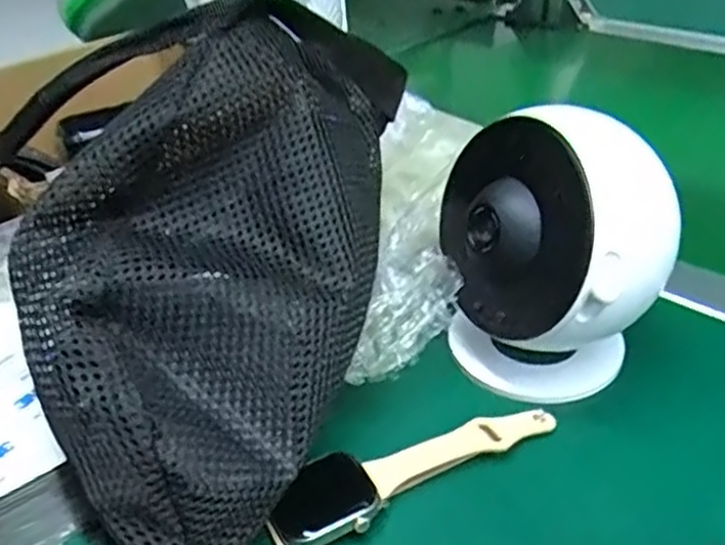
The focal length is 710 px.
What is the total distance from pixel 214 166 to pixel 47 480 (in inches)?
5.31

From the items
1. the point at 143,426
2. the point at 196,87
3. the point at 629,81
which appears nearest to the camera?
the point at 143,426

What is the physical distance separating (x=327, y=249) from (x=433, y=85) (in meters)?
0.73

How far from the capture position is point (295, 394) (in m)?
0.26

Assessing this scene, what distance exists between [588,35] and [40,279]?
776 mm

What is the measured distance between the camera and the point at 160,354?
0.797 feet

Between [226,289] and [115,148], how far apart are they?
0.240 ft

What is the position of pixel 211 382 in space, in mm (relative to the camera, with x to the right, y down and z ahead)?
(-54, 39, 252)

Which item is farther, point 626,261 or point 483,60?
point 483,60

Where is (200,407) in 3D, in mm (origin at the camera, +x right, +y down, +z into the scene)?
(-57, 47, 248)

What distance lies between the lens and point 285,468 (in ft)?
0.85

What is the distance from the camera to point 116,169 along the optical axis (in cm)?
27.2

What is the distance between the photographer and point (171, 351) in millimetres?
245

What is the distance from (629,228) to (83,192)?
0.695ft

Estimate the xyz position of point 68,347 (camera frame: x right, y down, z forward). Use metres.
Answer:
(-0.094, 0.024, 0.226)

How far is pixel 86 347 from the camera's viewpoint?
0.23 meters

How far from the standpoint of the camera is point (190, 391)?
0.815 feet

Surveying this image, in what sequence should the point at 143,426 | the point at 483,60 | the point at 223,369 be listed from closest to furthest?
the point at 143,426
the point at 223,369
the point at 483,60

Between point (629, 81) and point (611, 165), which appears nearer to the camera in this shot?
point (611, 165)

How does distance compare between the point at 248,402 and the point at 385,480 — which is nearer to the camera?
the point at 248,402

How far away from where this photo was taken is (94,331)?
0.23 metres

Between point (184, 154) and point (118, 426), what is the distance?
110 millimetres

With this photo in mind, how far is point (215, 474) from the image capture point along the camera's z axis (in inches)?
9.34
